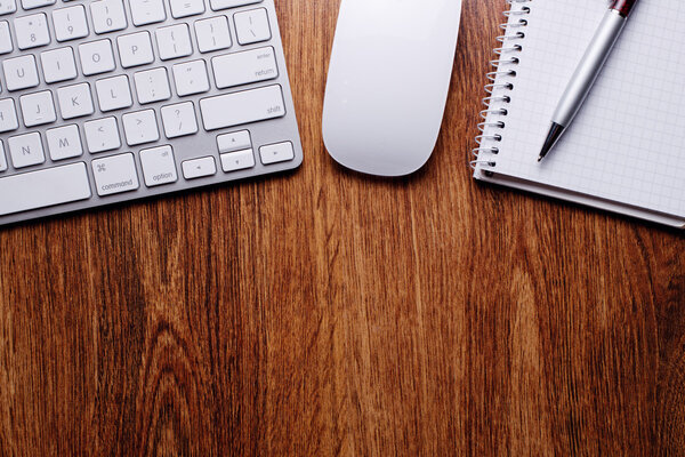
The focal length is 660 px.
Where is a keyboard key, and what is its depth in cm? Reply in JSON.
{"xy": [242, 107], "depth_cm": 31.5}
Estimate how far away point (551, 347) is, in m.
0.33
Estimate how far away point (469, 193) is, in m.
0.33
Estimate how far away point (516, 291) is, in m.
0.33
